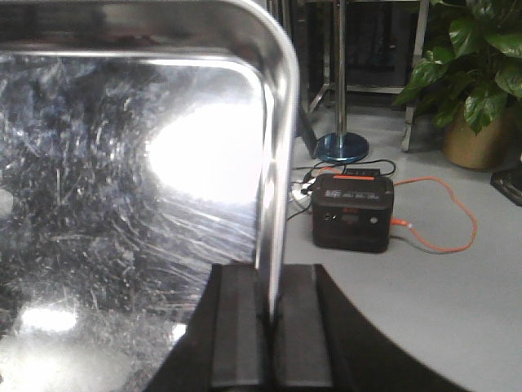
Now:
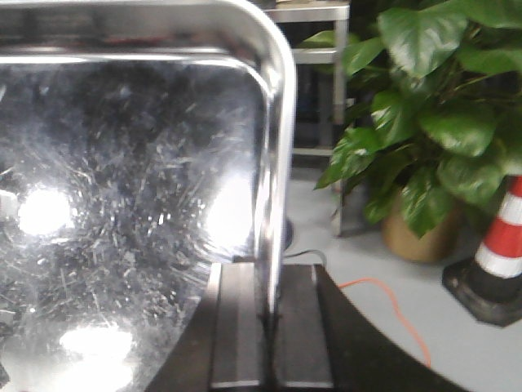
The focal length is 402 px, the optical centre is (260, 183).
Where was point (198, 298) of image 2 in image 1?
[197, 298]
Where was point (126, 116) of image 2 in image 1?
[127, 114]
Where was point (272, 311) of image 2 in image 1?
moved
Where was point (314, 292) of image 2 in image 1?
on the gripper
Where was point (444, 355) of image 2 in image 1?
[439, 350]
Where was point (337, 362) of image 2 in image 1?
on the gripper
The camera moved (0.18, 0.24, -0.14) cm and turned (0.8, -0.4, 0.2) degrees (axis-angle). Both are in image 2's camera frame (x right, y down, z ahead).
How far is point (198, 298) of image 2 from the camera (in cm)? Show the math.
Match in image 1: (197, 298)
Lens distortion: small
Corrected for the turn = (197, 298) rotated by (-0.8, 0.4, -0.2) degrees = (200, 304)
Disparity in y = 304 − 298 = 6 px, too small to triangulate
Depth ≈ 16.8 cm
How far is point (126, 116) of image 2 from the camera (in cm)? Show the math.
Match in image 1: (127, 114)
Lens distortion: small
Corrected for the turn = (127, 114) rotated by (-0.8, 0.4, -0.2) degrees = (130, 120)
Disparity in x = 130 − 126 = 4 px, too small to triangulate
Depth ≈ 17.2 cm
